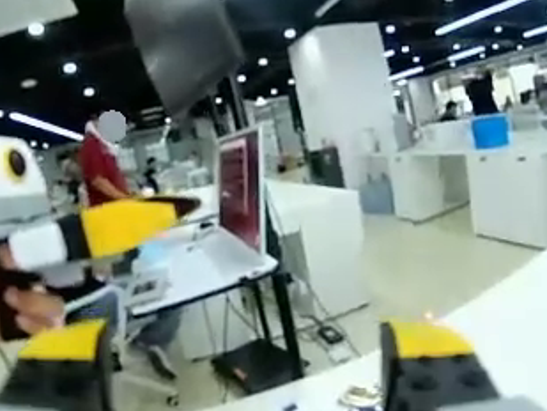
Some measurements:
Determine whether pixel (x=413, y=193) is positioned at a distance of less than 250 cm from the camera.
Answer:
No
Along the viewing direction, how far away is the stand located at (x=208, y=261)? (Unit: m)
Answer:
Around 0.742 m
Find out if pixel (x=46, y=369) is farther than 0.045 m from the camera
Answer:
Yes
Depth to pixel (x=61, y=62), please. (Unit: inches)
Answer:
Around 151.4 in
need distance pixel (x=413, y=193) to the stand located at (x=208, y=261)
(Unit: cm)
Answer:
Around 325.1 cm
